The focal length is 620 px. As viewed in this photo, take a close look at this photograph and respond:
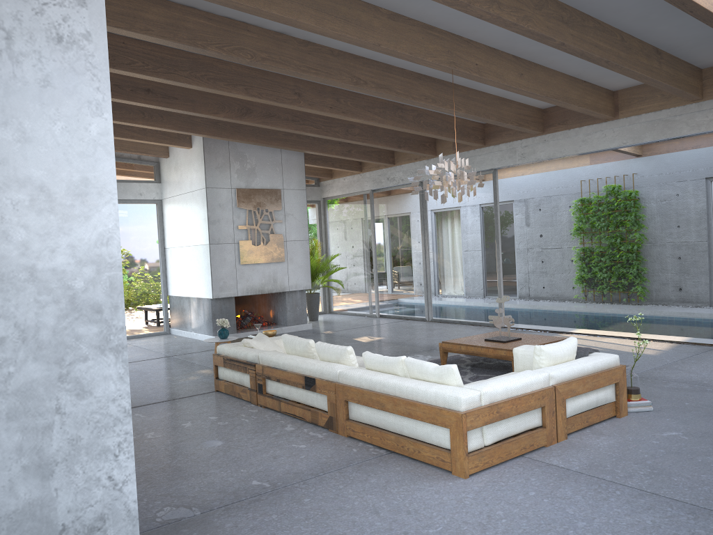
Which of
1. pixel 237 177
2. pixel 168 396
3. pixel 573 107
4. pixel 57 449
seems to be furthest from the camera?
pixel 237 177

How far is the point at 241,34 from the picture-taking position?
6.46m

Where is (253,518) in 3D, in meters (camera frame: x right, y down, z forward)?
(-0.58, 1.42, 3.50)

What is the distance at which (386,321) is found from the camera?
12.5 m

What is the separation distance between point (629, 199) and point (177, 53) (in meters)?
9.68

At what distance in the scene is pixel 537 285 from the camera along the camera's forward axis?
15.0 meters

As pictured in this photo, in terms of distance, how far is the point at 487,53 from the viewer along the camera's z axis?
23.1ft

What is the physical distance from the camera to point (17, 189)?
1614 millimetres

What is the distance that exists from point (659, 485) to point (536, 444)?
2.88ft

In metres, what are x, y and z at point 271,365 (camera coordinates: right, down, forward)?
(-0.81, 0.93, 5.89)

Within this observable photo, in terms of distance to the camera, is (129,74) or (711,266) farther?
(711,266)

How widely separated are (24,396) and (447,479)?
2.91 meters

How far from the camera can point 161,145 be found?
38.5 feet

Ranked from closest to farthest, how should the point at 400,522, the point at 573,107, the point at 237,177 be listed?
the point at 400,522 → the point at 573,107 → the point at 237,177

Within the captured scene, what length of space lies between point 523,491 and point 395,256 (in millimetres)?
9270

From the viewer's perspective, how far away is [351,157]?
1175 cm

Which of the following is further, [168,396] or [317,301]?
[317,301]

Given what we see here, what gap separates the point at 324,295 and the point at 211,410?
8673 millimetres

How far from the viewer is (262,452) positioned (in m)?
4.66

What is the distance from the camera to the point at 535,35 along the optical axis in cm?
577

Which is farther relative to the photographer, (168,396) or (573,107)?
(573,107)

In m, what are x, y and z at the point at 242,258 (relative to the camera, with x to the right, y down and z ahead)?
(-2.02, -0.17, 10.97)

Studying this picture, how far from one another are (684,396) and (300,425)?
137 inches
